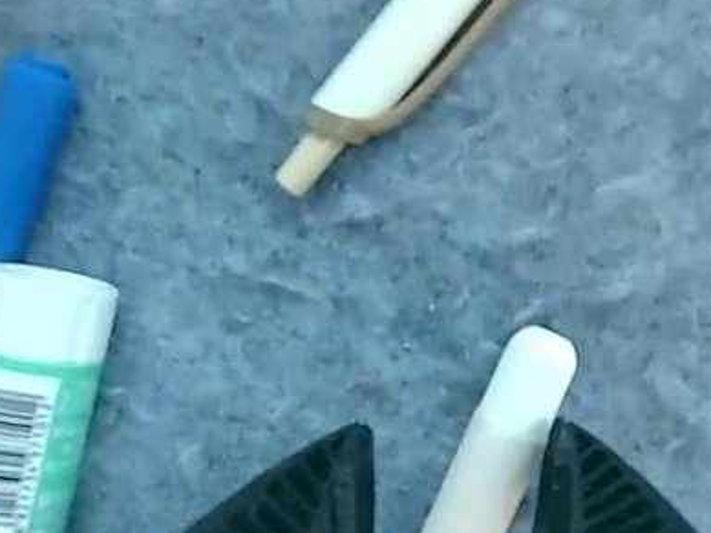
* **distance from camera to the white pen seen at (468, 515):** 5 inches
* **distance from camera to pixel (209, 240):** 6 inches
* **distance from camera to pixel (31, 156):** 6 inches
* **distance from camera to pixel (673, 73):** 5 inches
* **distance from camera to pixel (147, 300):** 6 inches
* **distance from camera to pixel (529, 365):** 5 inches
